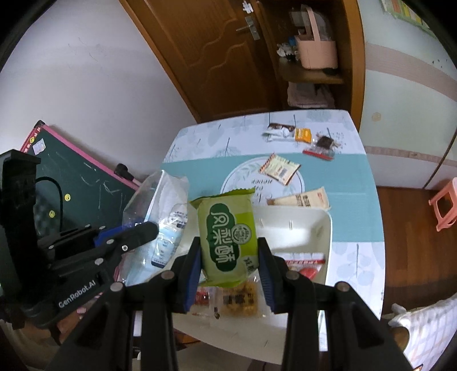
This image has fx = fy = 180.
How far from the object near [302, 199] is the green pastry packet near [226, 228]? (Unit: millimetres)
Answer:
Taking depth into account, the green pastry packet near [226, 228] and the object near [302, 199] are 274 mm apart.
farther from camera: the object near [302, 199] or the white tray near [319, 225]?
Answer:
Measured from the camera, the farther of the object near [302, 199] and the white tray near [319, 225] is the object near [302, 199].
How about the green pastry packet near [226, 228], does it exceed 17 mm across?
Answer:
Yes
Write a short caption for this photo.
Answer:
Gripper holding a green packet over a white bin
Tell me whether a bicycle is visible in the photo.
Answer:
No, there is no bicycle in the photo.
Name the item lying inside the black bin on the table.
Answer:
The bin on the table is white, not black; it holds several packets.
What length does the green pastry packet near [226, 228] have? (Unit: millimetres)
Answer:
The physical length of the green pastry packet near [226, 228] comes to roughly 63 mm.
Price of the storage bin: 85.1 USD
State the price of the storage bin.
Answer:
85.1 USD
